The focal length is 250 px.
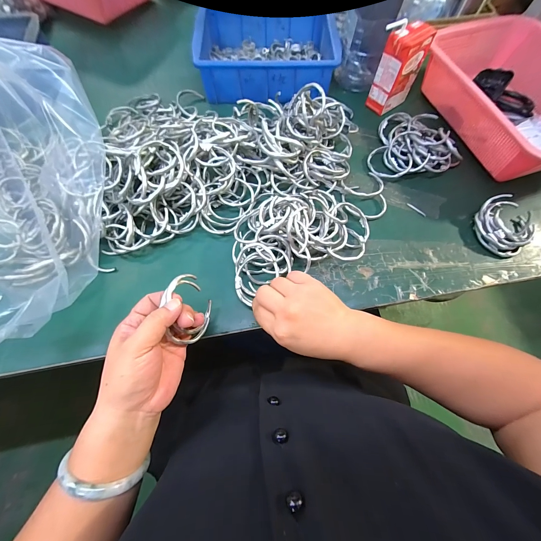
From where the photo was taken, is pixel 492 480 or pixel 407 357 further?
pixel 407 357

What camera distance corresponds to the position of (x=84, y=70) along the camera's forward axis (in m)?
0.464

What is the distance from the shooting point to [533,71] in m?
0.430

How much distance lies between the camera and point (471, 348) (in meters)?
0.241

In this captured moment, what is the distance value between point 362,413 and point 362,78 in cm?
56.4

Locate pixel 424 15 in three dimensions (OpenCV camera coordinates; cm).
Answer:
(30.8, -51.0, 49.9)

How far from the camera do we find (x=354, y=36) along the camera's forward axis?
41.4cm

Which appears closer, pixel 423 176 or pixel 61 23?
pixel 423 176

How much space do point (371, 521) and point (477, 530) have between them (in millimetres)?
50

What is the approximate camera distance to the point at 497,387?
0.736 ft

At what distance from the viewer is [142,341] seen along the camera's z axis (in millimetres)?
209

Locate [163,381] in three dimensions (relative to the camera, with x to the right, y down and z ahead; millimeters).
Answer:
(-97, 101, 228)

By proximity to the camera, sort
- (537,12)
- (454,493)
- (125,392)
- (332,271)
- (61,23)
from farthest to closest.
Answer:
1. (61,23)
2. (537,12)
3. (332,271)
4. (125,392)
5. (454,493)

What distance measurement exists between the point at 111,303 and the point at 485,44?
2.472 ft

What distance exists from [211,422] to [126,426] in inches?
2.89

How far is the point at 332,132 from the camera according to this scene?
40.2 centimetres

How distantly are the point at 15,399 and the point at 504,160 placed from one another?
1.534m

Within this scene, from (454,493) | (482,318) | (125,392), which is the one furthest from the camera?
(482,318)

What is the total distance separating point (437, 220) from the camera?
37.2 cm

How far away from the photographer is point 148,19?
1.874 ft

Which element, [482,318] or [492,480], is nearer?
[492,480]

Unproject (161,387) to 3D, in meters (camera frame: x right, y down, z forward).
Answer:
(-0.098, 0.105, 0.224)

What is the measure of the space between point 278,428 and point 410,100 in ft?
1.894
